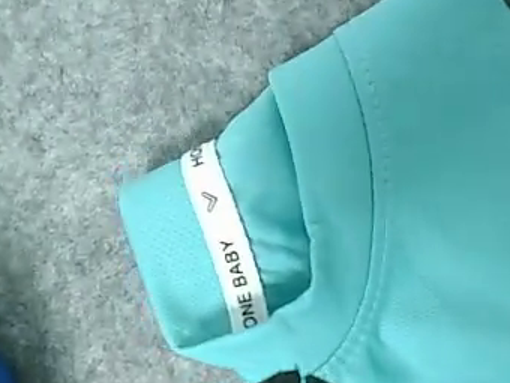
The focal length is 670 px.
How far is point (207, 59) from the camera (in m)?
0.19
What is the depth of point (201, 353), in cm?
17.6
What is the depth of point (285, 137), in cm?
17.5
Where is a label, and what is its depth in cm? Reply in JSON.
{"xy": [213, 202], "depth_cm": 17.5}
